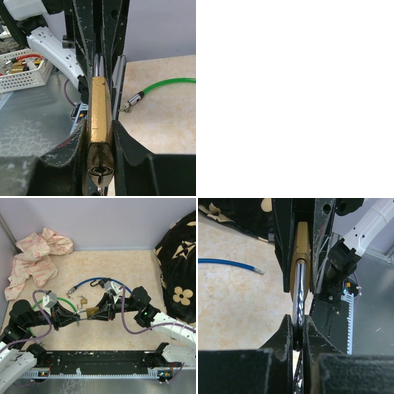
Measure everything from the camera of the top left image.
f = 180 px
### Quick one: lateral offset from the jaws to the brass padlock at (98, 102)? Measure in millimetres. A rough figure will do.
2 left

